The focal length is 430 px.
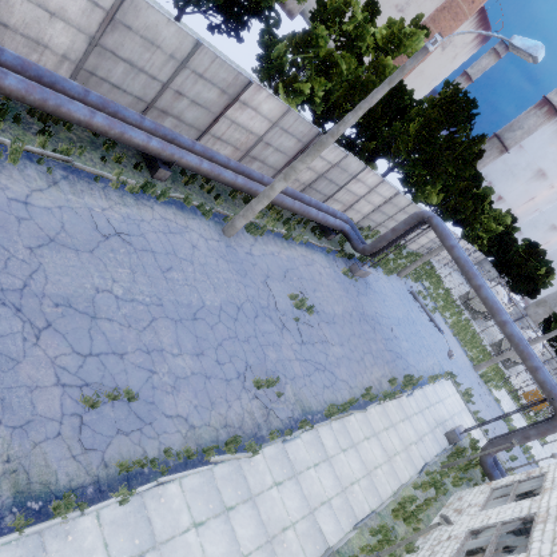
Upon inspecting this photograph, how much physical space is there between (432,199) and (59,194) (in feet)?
122

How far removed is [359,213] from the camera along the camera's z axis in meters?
32.1

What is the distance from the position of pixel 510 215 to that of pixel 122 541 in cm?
5983

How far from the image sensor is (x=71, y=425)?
751cm

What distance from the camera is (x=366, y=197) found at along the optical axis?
30.4m

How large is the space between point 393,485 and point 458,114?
24700 mm

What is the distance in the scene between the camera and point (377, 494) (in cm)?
1413

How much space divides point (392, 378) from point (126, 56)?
16914 mm

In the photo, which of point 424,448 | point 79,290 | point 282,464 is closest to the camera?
point 79,290

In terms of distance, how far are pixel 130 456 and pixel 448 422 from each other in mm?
20108

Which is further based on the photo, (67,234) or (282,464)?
(282,464)

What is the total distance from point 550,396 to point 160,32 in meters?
21.4

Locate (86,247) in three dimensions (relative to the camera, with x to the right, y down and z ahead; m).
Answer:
(-4.91, -0.76, 10.52)

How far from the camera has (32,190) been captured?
10.3 m

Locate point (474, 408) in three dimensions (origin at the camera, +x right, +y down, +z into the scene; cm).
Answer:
(1290, 875, 2921)

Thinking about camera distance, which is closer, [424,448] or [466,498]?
[466,498]

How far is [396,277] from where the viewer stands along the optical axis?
33435 millimetres

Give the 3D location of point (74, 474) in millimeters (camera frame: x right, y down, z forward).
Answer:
(-3647, 3506, 7014)

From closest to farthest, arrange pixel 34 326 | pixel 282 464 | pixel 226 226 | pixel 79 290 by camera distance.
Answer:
pixel 34 326
pixel 79 290
pixel 282 464
pixel 226 226

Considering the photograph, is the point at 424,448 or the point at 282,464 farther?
the point at 424,448

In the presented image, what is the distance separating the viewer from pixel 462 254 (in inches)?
896

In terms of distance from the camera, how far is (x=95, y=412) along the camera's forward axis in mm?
8024

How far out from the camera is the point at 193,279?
13.3 meters
